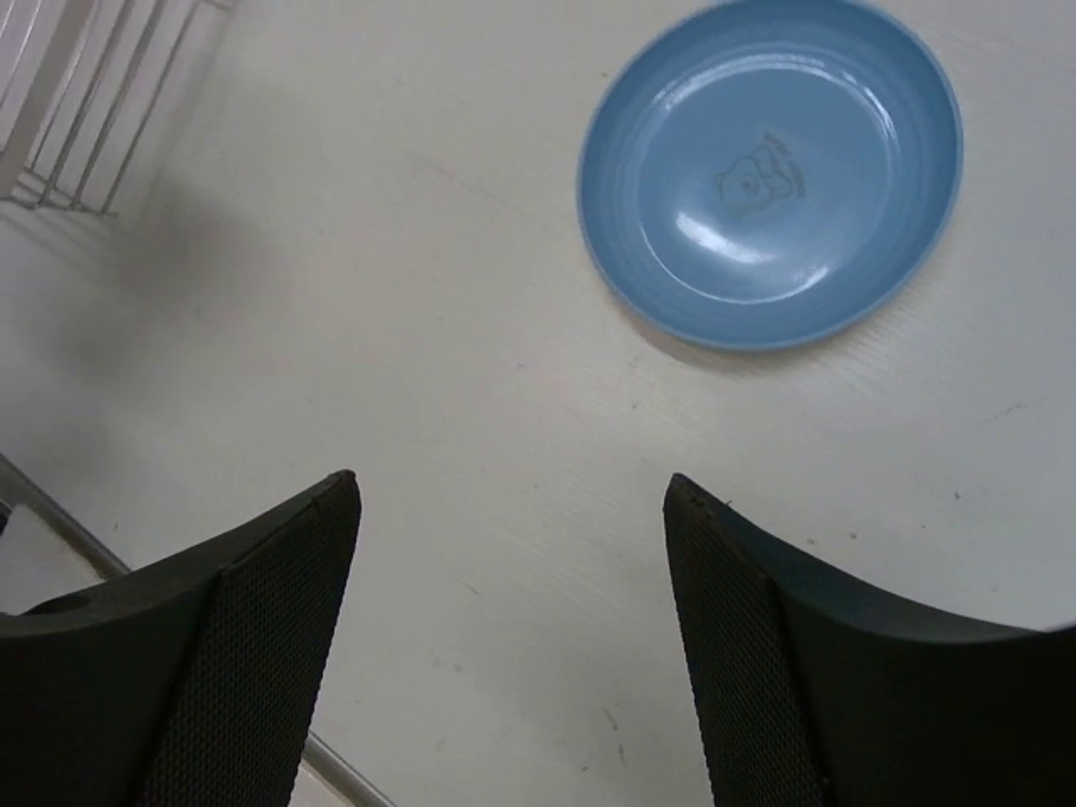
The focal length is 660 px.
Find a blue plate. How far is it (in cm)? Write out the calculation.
Position in the image: (775, 150)
Edges: (580, 174), (959, 174)
Size in pixels = 959 - 580 = 379 px
True size ≈ 19.9 cm
Depth = focal length × true size / size in pixels = 660 × 19.9 / 379 = 34.7 cm
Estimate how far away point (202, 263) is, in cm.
50.5
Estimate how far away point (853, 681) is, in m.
0.06
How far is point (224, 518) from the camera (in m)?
0.49
